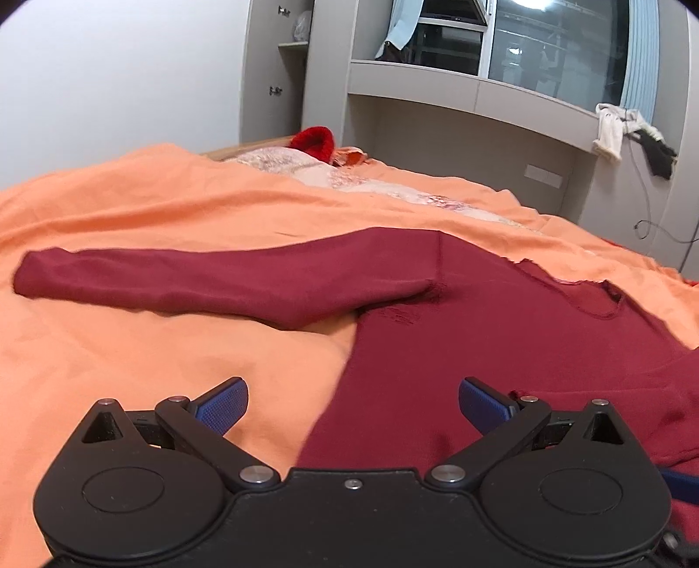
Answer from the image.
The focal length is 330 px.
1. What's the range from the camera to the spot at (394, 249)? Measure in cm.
About 35.9 cm
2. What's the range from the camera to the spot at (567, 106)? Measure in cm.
About 113.2 cm
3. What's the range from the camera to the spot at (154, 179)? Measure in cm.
About 42.4 cm
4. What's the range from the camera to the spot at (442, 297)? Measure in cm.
About 31.2 cm
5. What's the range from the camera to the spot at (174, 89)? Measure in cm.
About 117.1 cm
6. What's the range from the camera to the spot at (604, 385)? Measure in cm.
About 22.0 cm
